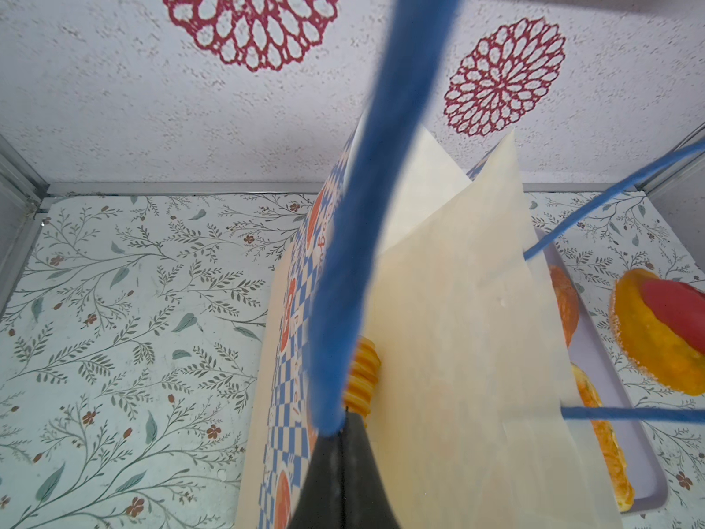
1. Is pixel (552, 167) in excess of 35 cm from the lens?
yes
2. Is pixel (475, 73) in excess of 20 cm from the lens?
yes
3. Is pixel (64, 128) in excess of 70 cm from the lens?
no
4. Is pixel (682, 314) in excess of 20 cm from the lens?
yes
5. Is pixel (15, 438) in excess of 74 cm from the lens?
no
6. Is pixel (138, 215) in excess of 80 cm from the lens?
no
